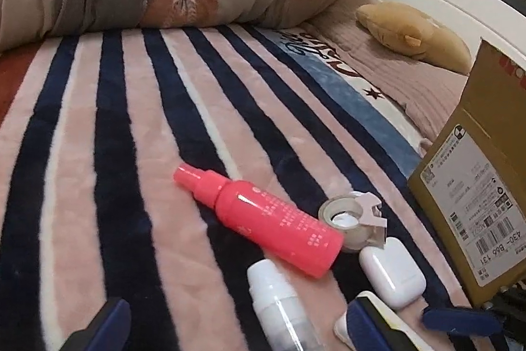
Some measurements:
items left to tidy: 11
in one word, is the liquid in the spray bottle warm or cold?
unknown
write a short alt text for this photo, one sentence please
a few small items and a cardboard box sit on a striped blanket on a bed.
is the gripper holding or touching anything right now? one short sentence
it doesn't look like it's holding anything, though its tips are close to the things at the bottom of the view.
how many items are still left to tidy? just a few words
11 items left
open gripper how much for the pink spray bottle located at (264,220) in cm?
~3.1 centimeters
